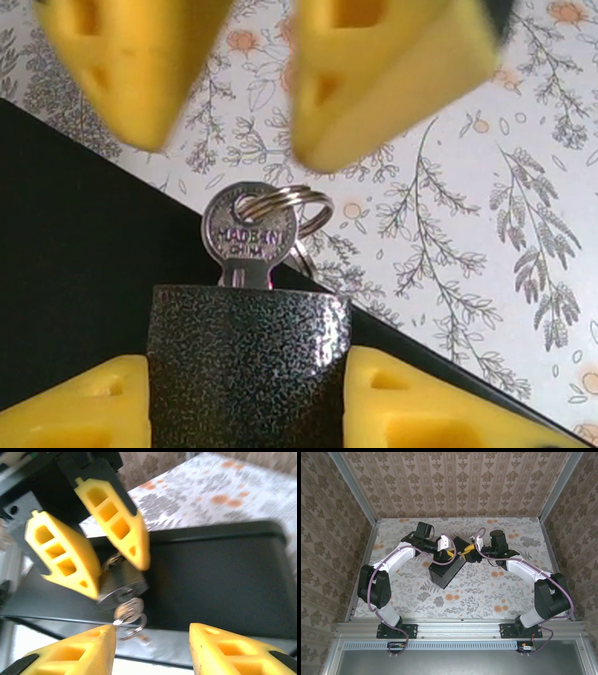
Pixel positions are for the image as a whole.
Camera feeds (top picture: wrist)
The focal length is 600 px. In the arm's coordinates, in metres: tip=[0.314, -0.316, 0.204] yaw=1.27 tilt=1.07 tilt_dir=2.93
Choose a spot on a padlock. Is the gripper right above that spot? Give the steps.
Padlock: pixel (247, 353)
Going straight down, the gripper lands at: (244, 387)
Error right in the image ~ 0.002 m
Error up in the image ~ 0.003 m
Image right, in the arm's axes = (cos(yaw), sin(yaw)) = (cos(1.27), sin(1.27)) = (0.296, 0.955)
Image up, in the arm's axes = (-sin(yaw), cos(yaw)) = (-0.955, 0.296)
Move = error right * image right + error up * image up = 0.002 * (0.296, 0.955) + 0.003 * (-0.955, 0.296) = (-0.002, 0.003) m
Target = tip + move = (0.314, -0.316) + (-0.002, 0.003) = (0.312, -0.313) m
Distance to move = sqrt((-0.002)**2 + 0.003**2) = 0.004 m
Lined up (within 0.02 m)? 0.004 < 0.02, so yes
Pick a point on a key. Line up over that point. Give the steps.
Key: pixel (251, 232)
Going straight down, the gripper lands at: (244, 387)
Error right in the image ~ 0.003 m
Error up in the image ~ 0.024 m
Image right, in the arm's axes = (cos(yaw), sin(yaw)) = (cos(1.27), sin(1.27)) = (0.296, 0.955)
Image up, in the arm's axes = (-sin(yaw), cos(yaw)) = (-0.955, 0.296)
Move = error right * image right + error up * image up = 0.003 * (0.296, 0.955) + 0.024 * (-0.955, 0.296) = (-0.022, 0.010) m
Target = tip + move = (0.314, -0.316) + (-0.022, 0.010) = (0.292, -0.306) m
Distance to move = sqrt((-0.022)**2 + 0.010**2) = 0.024 m
Lined up to begin with (within 0.02 m)? 0.024 >= 0.02, so no
